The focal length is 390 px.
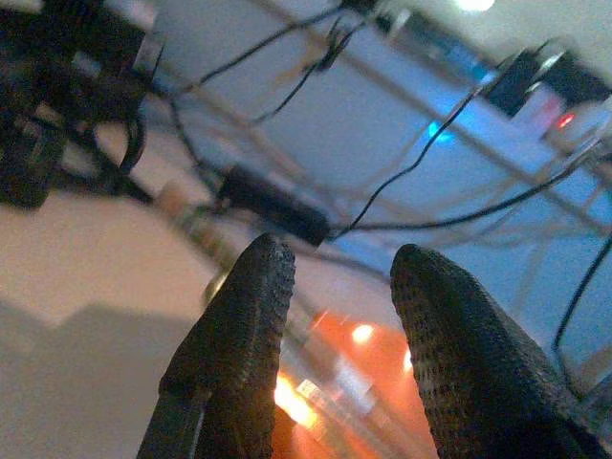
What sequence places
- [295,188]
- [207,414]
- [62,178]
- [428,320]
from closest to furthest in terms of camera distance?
1. [207,414]
2. [428,320]
3. [62,178]
4. [295,188]

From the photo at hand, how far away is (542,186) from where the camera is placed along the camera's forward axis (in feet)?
1.29

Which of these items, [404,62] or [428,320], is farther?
[404,62]

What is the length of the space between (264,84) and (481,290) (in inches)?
17.16

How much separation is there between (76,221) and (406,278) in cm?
24.1

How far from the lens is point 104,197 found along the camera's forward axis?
29.7cm

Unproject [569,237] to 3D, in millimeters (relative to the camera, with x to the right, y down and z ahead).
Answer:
(325, 3, 463)

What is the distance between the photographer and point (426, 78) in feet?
1.37

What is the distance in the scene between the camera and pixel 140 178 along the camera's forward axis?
0.36m

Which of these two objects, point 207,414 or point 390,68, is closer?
point 207,414

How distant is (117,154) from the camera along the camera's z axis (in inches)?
13.22

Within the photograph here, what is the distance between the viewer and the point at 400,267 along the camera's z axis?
99 mm

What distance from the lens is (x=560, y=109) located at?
47.0 cm

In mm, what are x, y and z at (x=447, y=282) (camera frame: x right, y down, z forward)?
(29, 10, 77)

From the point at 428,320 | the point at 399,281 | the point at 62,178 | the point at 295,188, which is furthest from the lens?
the point at 295,188

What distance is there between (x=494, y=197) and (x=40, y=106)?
0.48 metres

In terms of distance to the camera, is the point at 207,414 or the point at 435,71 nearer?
the point at 207,414

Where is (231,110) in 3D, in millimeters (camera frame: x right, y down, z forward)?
(-90, -154, 472)

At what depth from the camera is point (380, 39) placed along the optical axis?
41.1 cm

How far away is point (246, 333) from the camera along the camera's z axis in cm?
6.6

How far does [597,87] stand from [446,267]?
1.764ft

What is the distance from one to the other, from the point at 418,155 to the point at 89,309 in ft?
1.25

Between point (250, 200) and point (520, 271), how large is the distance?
35.3 centimetres
